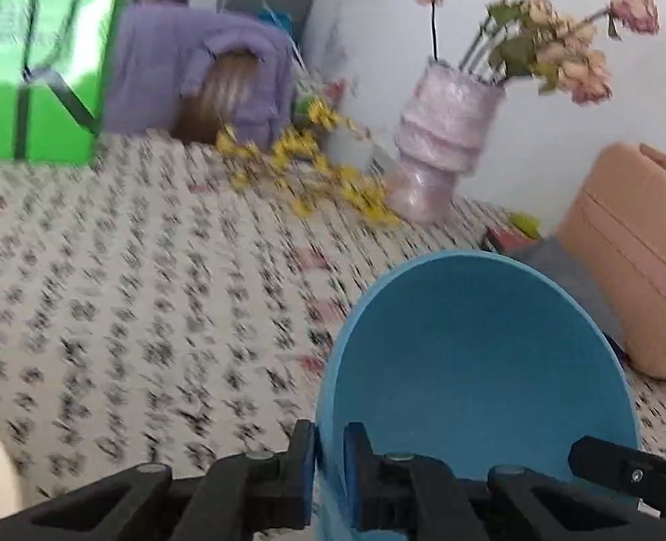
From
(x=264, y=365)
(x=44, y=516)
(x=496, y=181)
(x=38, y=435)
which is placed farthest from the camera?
(x=496, y=181)

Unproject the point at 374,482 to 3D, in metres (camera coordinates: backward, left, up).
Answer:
(-0.094, -0.008, -0.042)

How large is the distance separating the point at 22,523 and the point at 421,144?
2.344ft

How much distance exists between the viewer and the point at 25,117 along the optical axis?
0.553 metres

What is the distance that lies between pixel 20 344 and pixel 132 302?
0.359ft

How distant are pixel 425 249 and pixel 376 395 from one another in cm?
50.7

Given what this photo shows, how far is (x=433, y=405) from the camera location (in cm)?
21.6

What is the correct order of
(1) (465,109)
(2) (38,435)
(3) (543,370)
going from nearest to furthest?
1. (3) (543,370)
2. (2) (38,435)
3. (1) (465,109)

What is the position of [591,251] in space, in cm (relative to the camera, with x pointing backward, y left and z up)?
(-67.1, -38.0, 3.4)

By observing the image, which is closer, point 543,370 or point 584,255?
point 543,370

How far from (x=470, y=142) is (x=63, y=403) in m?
0.629

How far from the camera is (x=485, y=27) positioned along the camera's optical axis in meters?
0.569

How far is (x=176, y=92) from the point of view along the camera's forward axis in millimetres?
1195

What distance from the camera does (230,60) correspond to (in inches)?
47.34

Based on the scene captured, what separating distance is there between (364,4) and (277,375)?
85.87 inches

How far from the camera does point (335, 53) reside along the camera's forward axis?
2357mm

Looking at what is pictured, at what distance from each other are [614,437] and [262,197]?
0.561 m

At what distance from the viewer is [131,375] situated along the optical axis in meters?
0.343

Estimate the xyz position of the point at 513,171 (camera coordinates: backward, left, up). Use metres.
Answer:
(-1.088, -0.411, 0.233)

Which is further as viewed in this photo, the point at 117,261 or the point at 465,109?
the point at 465,109

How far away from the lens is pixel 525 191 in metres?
1.043

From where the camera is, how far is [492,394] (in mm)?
220

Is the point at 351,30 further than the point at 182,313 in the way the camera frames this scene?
Yes
